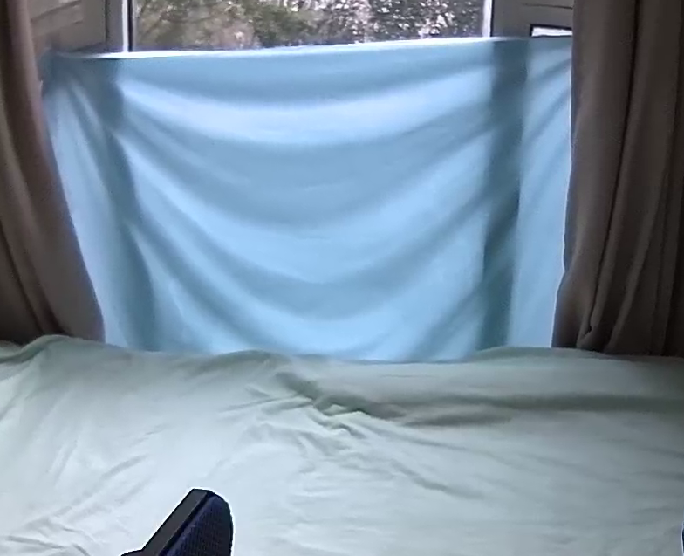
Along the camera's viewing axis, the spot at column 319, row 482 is 0.758m out.
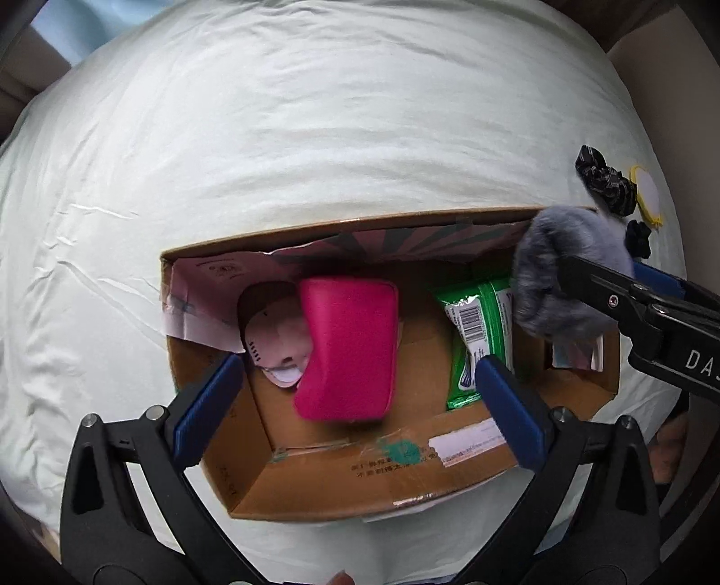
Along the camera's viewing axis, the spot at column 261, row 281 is 0.204m out.
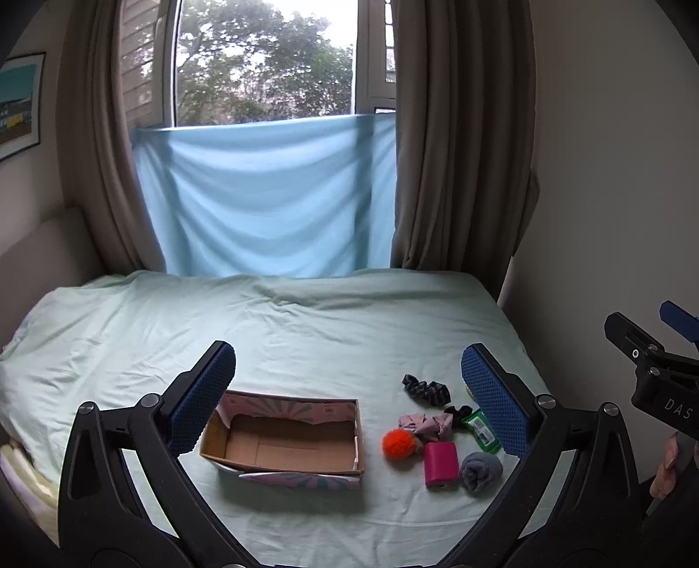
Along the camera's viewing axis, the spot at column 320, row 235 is 1.130m out.
